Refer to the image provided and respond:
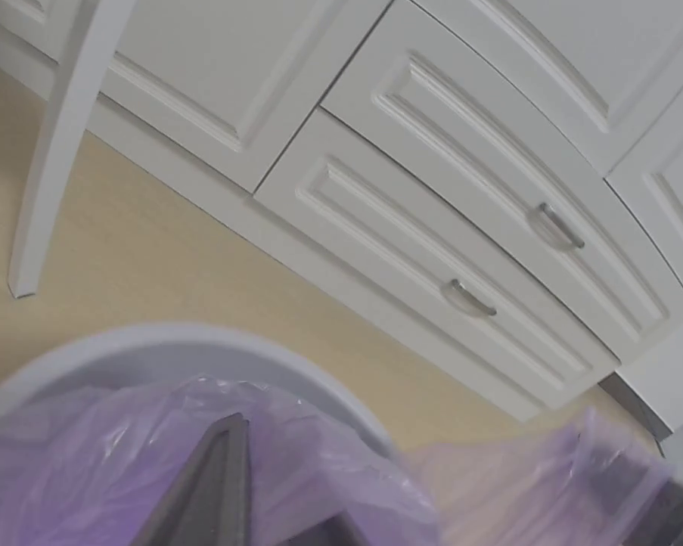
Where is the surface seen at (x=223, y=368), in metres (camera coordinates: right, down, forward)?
(-0.059, 0.050, 0.194)

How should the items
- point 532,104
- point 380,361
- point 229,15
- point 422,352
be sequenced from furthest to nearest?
point 422,352
point 380,361
point 532,104
point 229,15

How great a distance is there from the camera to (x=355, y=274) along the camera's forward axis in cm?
67.9

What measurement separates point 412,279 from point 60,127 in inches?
22.10

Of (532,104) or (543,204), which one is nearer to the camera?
(532,104)

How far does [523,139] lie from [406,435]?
46.2 centimetres

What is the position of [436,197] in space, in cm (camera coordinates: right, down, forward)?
(14.3, -10.8, 58.0)

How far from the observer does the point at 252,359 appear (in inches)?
7.73

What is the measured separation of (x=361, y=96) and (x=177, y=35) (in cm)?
27.4

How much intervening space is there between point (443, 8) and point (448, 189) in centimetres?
24.6

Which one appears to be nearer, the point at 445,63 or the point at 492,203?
the point at 445,63

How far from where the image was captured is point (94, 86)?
0.214 m

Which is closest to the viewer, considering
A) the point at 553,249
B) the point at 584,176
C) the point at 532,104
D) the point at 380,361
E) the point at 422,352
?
the point at 532,104

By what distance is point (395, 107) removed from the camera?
0.504m

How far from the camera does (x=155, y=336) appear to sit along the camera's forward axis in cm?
15.7

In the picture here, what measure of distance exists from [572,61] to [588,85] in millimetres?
42

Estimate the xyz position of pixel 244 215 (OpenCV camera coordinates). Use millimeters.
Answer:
(-158, -95, 628)

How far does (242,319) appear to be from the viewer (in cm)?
53.6

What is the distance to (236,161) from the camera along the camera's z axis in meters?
0.565

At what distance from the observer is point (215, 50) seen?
467 mm

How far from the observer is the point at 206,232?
0.600 meters

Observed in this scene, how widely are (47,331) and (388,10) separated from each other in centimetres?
54.6
